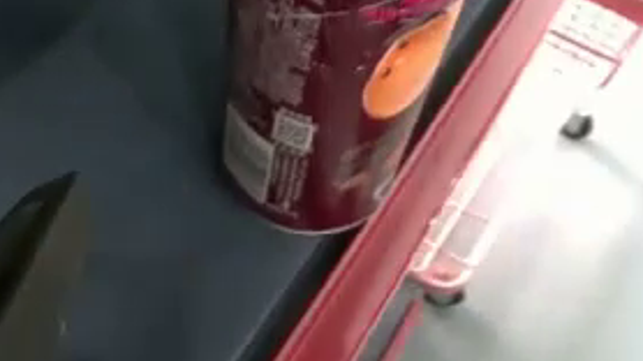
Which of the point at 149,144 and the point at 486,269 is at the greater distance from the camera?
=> The point at 486,269
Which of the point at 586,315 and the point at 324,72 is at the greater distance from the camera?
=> The point at 586,315
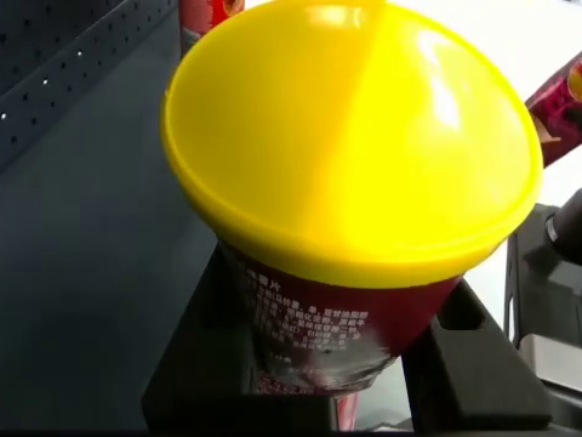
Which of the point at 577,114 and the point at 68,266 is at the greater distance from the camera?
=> The point at 577,114
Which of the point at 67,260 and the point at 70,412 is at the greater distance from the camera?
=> The point at 67,260
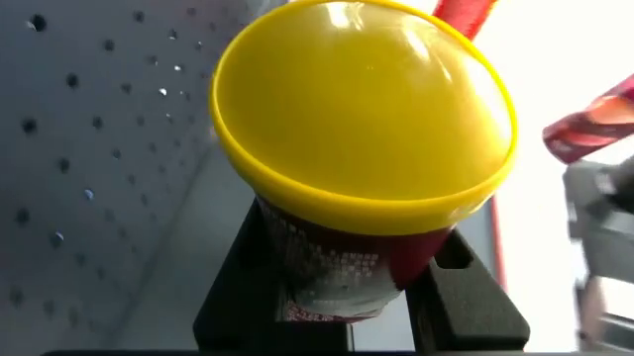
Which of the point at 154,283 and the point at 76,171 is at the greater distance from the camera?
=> The point at 154,283
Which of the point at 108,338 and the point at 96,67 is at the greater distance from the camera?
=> The point at 108,338
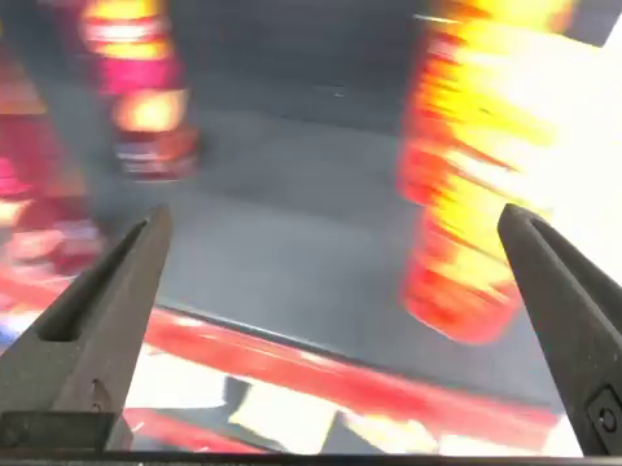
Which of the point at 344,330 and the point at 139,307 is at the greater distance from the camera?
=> The point at 344,330
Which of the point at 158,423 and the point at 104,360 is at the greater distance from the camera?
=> The point at 158,423
